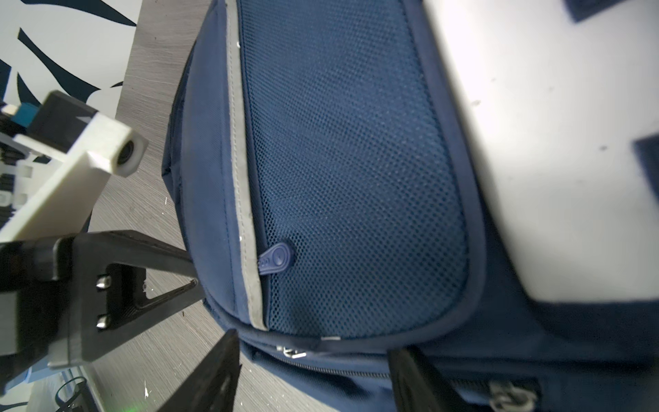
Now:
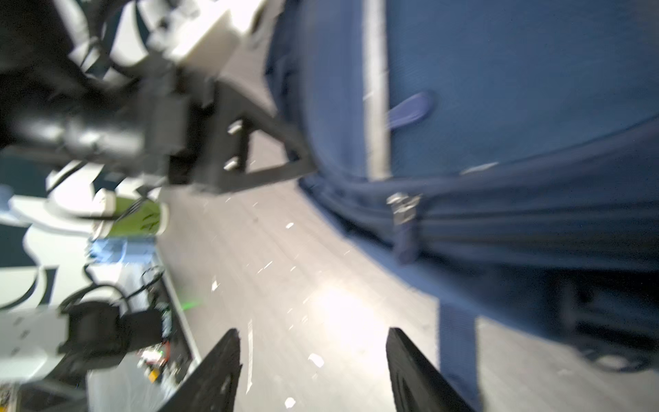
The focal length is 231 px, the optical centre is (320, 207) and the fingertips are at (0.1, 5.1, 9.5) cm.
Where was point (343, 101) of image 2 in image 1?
[222, 236]
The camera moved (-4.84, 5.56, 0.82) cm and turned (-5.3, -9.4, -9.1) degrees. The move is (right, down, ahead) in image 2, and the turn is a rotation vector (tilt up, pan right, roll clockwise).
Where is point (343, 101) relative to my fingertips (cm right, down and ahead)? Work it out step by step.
Match in image 1: (222, 236)
Lens distortion: small, but non-square pixels can throw off triangulation
Depth ≈ 14.4 cm
Right of the camera ≈ 1.4 cm
Down from the camera ≈ -6.1 cm
Offset = (right, down, depth) − fingertips = (1.4, -6.1, 14.4) − (0.1, 5.1, 9.5) = (1.3, -11.2, 4.9) cm
If I closed now, would that point be between the fingertips? no
